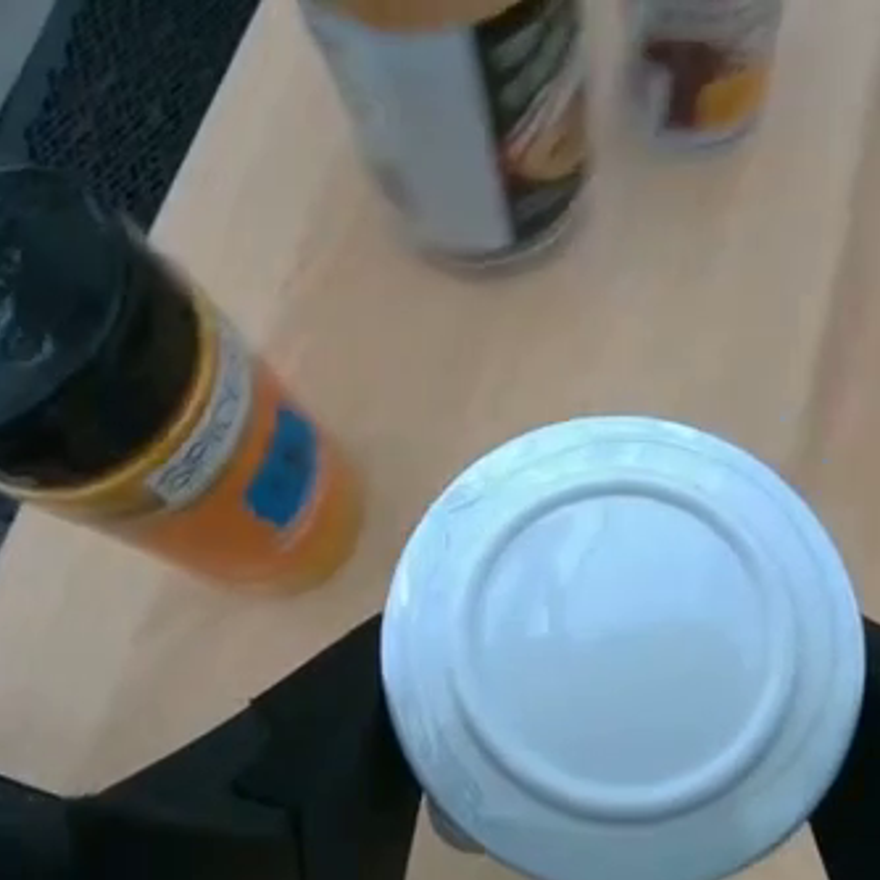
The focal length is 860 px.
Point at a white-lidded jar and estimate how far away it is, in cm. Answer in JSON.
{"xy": [623, 654], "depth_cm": 7.6}
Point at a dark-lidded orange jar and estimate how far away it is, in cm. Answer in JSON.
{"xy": [38, 351], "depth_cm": 11.4}
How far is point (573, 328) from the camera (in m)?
0.230
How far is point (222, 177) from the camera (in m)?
0.256
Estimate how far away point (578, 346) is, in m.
0.228
